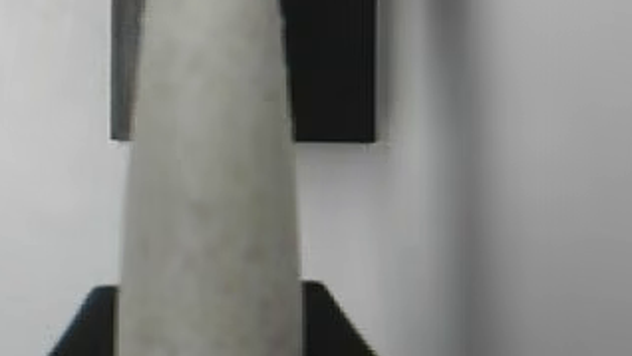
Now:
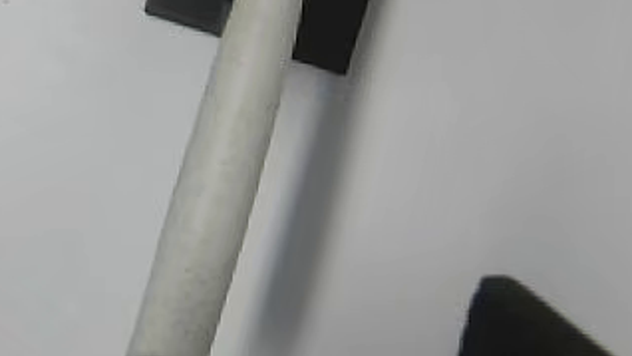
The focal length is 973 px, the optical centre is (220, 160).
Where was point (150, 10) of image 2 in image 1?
[118, 136]
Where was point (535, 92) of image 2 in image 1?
[617, 93]
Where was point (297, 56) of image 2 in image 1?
[308, 139]
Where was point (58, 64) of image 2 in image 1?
[33, 232]
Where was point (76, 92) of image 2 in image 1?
[63, 258]
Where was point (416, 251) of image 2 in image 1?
[529, 331]
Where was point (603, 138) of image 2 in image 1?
out of view
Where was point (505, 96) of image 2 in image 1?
[580, 109]
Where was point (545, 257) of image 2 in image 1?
out of view
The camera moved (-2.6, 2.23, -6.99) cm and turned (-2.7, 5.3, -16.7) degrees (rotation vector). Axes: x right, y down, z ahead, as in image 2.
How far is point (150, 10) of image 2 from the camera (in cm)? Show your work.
Same point in image 1: (118, 136)
Lens distortion: small
Without the rotation = (118, 136) rotated by (2.7, -5.3, 16.7) degrees = (45, 48)
Parallax in x = 45 - 150 = -105 px
Pixels from centre = 45 - 220 = -175 px
Depth = (focal length * move right - pixels from centre * move ahead) / parallax = (973 * (-2.6) - (-175) * (-6.99)) / (-105) = (-2529.8 - 1223.25) / (-105) = -3753.05 / (-105) = 35.7 cm
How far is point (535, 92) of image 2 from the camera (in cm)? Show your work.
Same point in image 1: (617, 93)
Lens distortion: small
Without the rotation = (617, 93) rotated by (2.7, -5.3, 16.7) degrees = (526, 151)
Parallax in y = 151 - 92 = 59 px
Pixels from centre = 151 - 160 = -9 px
Depth = (focal length * move down - pixels from centre * move ahead) / parallax = (973 * 2.23 - (-9) * (-6.99)) / 59 = (2169.79 - 62.91) / 59 = 2106.88 / 59 = 35.7 cm
